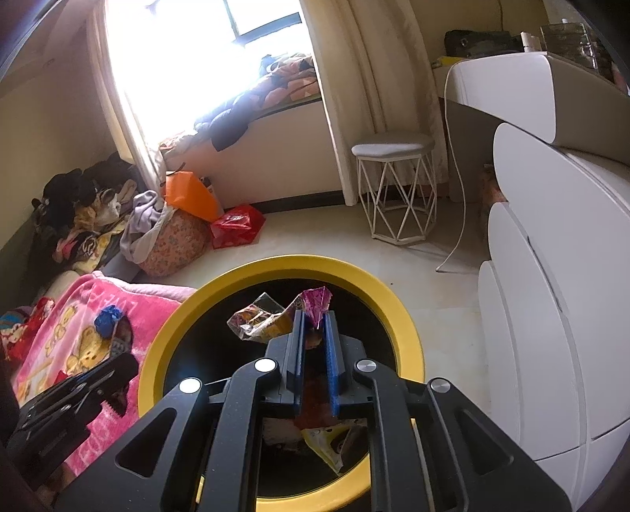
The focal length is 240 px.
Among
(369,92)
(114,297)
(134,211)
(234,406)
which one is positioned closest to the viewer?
(234,406)

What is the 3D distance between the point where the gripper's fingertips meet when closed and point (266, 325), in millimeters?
32

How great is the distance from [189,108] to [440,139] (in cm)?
201.9

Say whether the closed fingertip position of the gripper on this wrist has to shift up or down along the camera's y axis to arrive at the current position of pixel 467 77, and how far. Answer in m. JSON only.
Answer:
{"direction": "up", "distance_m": 0.524}

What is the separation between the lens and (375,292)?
0.212m

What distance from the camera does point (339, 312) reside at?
0.846 feet

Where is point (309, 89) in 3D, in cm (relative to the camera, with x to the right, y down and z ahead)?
(-2.2, -85.5, 100.8)

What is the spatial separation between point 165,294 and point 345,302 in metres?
0.303

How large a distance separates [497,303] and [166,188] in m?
1.650

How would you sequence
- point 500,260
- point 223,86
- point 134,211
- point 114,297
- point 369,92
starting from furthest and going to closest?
point 223,86 → point 134,211 → point 369,92 → point 500,260 → point 114,297

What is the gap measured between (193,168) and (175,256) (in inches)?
25.73

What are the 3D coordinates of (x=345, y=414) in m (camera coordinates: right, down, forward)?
(0.010, 0.049, 0.064)

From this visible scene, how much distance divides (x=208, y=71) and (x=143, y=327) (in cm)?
206.9

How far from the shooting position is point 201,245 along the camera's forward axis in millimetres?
1478

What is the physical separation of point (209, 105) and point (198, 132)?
19.9 cm

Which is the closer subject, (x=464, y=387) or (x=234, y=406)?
(x=234, y=406)

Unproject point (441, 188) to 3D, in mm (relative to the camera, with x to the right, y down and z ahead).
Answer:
(691, -377, 1135)

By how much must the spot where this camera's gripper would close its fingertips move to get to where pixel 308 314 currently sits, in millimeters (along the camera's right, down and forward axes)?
(-4, -8, -6)

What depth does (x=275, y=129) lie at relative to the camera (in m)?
1.205

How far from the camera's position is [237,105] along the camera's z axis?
1.097 meters

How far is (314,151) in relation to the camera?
4.112ft

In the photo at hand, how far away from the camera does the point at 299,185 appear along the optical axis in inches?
56.43

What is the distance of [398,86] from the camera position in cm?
83.0

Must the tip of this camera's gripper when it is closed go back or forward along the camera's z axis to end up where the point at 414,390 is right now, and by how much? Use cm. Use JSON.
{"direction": "back", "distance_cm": 5.8}

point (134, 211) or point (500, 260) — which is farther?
point (134, 211)

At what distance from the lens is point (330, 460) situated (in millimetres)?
221

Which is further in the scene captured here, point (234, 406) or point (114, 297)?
point (114, 297)
